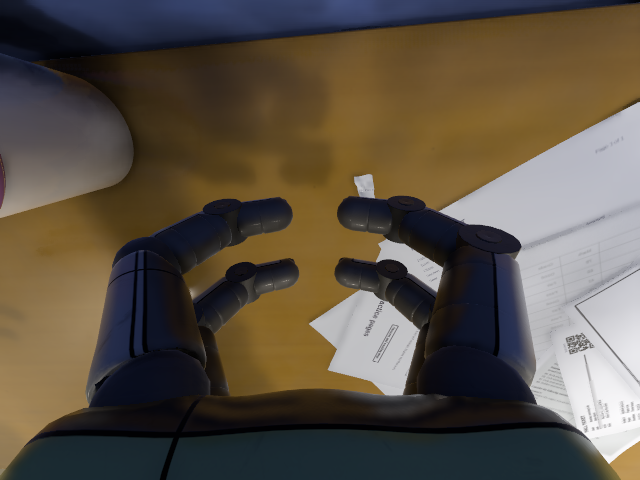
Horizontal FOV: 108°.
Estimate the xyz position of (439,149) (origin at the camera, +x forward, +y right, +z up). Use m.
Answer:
(0.176, 0.090, 0.068)

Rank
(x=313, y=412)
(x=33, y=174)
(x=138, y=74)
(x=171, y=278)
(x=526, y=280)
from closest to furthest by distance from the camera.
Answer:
(x=313, y=412) < (x=171, y=278) < (x=33, y=174) < (x=138, y=74) < (x=526, y=280)

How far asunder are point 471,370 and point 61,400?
1.688ft

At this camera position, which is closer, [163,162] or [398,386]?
[163,162]

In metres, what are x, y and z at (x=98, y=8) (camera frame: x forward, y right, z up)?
(0.115, -0.109, 0.114)

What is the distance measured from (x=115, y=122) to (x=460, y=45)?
241 millimetres

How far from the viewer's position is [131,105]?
0.569ft

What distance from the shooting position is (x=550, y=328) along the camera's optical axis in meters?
0.235

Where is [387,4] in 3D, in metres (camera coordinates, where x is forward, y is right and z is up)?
(0.129, 0.037, 0.129)

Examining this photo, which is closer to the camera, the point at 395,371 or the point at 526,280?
the point at 526,280

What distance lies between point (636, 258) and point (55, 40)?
18.15 inches

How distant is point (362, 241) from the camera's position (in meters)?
0.208

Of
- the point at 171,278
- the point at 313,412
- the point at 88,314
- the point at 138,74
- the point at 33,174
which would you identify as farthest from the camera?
the point at 88,314

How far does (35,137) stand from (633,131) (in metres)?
0.370

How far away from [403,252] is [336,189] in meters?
0.083

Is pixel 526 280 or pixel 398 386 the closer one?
pixel 526 280

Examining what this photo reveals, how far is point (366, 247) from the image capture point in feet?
0.691

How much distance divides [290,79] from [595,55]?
0.198 meters

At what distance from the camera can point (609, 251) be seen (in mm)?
201

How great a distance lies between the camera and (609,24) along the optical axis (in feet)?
0.472

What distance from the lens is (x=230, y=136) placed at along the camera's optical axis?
17.9cm

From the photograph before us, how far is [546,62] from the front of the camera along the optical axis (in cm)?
15.3

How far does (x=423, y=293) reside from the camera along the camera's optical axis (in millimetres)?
105
